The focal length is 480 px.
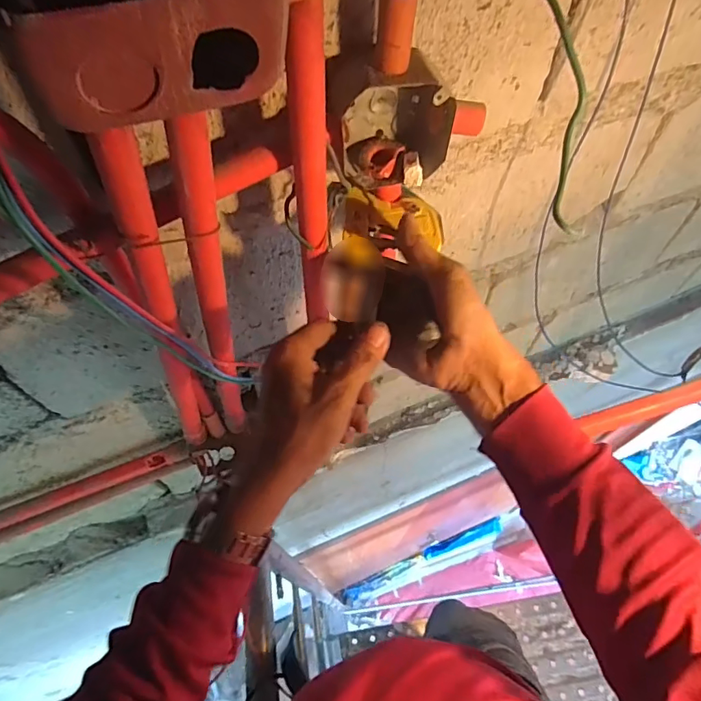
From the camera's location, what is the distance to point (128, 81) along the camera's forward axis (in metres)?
0.177

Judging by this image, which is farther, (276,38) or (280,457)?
(280,457)

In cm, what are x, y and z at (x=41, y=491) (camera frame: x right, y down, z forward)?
(-46.7, 21.3, 72.1)

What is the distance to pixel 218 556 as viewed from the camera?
30.9cm

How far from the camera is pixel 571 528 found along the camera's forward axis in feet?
1.117

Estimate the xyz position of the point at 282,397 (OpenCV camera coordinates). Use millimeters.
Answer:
(-48, 33, 337)

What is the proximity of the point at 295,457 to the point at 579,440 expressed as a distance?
0.208 metres

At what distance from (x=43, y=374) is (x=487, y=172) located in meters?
0.543

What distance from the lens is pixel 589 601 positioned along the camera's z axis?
33.8 centimetres

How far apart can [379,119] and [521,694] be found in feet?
1.564

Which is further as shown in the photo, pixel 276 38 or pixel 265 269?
pixel 265 269

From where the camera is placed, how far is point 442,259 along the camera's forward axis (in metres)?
0.385

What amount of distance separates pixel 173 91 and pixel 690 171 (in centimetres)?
82.0

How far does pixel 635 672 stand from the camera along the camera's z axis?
12.54 inches

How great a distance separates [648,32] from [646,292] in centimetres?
74.1

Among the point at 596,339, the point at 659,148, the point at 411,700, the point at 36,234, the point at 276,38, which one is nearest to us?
the point at 276,38

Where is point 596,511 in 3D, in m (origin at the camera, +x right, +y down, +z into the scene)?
(0.172, 0.112, 0.333)

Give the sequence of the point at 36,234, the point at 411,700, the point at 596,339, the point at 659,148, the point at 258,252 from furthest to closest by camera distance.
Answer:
the point at 596,339 → the point at 659,148 → the point at 258,252 → the point at 411,700 → the point at 36,234

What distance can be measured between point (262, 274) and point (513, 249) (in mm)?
386

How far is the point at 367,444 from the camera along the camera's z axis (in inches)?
41.30

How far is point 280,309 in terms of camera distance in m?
0.596

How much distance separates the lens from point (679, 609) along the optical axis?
0.304 meters

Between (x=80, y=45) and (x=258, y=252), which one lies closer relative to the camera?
(x=80, y=45)
